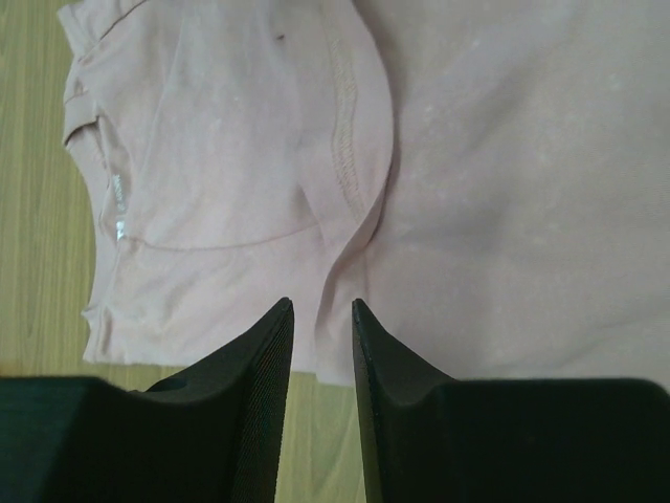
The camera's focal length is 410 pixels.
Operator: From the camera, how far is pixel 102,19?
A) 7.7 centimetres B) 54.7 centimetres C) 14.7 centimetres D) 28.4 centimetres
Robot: D)
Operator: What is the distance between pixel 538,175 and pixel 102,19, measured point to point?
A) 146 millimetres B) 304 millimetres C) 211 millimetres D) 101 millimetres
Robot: B)
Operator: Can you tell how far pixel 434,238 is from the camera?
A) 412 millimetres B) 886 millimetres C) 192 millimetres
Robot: C)
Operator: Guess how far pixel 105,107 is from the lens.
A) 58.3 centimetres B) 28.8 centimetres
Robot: B)
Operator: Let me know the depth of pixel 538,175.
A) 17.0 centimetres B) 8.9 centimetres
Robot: A)
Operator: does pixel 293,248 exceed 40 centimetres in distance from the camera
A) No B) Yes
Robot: A)
